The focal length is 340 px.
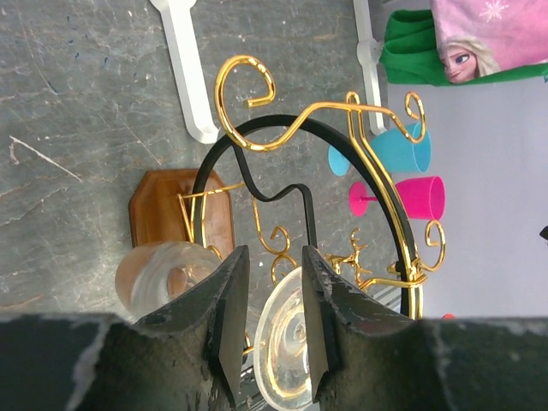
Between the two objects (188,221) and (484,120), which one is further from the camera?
(484,120)

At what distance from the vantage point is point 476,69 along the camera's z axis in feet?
1.87

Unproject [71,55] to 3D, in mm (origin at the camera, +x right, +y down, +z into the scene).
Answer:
(-207, -150, 330)

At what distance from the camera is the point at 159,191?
0.38 m

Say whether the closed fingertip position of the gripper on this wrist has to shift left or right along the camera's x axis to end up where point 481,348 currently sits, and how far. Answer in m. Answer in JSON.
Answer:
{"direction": "right", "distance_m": 0.022}

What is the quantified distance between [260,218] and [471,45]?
446mm

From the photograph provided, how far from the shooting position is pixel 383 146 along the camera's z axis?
56.8 cm

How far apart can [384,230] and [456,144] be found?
0.844ft

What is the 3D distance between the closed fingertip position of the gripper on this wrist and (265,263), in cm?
38.1

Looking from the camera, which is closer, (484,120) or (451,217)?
(484,120)

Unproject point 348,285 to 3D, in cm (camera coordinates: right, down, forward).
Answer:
(2.0, 2.3, 9.6)

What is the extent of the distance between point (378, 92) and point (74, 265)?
677 mm

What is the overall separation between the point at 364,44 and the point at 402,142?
0.30 metres

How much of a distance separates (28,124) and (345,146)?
0.944 feet

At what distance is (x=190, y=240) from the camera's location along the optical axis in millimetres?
398

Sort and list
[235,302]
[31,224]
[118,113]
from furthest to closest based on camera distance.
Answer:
[118,113] → [31,224] → [235,302]

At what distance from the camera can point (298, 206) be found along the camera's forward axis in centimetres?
58.4

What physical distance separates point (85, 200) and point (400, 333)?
369 millimetres

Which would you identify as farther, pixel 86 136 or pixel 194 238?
pixel 194 238

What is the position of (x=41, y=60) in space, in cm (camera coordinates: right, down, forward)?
(-22.5, -13.7, 31.2)

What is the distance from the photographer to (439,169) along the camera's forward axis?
79.3 cm

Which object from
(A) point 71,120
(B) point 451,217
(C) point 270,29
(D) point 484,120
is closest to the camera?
(A) point 71,120

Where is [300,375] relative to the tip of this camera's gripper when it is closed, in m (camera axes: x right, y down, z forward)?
(0.013, 0.065, 0.014)

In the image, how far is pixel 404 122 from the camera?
83.5 cm

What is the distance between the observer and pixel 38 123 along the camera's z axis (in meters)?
0.31

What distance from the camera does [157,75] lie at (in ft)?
1.29

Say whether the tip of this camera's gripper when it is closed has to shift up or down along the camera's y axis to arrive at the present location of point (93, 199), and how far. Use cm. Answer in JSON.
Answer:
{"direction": "up", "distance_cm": 2.5}
